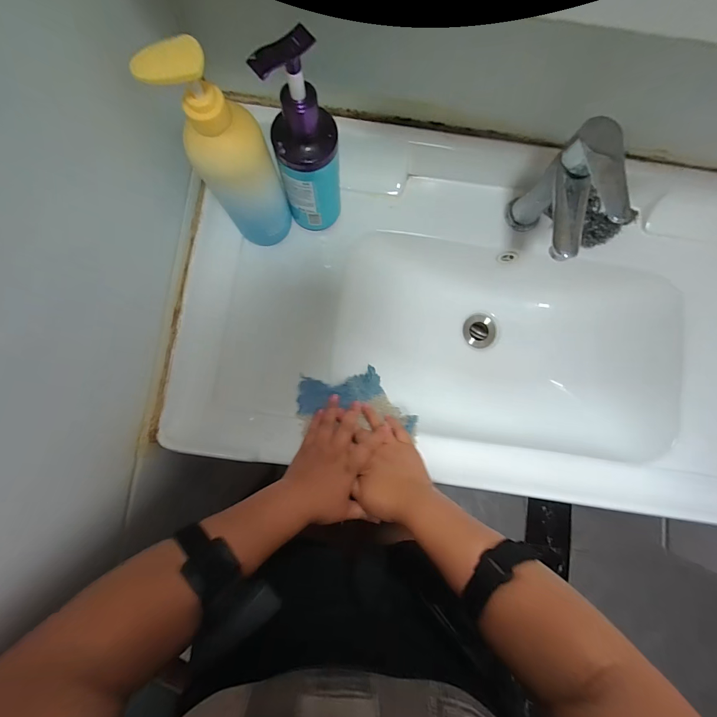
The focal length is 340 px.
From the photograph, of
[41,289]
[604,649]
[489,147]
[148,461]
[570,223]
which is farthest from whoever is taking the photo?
[489,147]

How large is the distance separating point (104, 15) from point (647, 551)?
5.620 feet

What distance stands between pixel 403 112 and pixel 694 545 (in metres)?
0.906

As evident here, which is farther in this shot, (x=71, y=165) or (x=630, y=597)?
(x=630, y=597)

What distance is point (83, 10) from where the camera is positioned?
0.939 ft

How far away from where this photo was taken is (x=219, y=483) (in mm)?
566

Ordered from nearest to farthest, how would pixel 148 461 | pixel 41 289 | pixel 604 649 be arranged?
pixel 604 649
pixel 41 289
pixel 148 461

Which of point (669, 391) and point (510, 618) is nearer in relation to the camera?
point (510, 618)

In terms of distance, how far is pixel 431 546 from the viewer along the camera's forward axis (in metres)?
0.341

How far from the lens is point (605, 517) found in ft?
3.959

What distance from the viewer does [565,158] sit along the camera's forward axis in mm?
371

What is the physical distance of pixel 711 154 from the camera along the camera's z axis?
412 millimetres

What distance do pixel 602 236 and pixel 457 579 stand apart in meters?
0.464

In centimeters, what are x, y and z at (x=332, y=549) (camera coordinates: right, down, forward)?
(-2.9, 21.6, 38.5)

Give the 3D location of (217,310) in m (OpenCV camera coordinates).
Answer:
(-0.192, -0.065, 0.465)

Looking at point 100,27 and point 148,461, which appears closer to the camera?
point 100,27

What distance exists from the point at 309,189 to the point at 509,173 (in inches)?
11.93

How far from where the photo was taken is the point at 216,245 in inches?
18.31

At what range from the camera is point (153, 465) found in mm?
427

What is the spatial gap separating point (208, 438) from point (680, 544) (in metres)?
0.887

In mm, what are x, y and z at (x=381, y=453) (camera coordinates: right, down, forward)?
(27, 114, 413)

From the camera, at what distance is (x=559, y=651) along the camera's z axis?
0.809 ft

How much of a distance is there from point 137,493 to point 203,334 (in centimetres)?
20.6
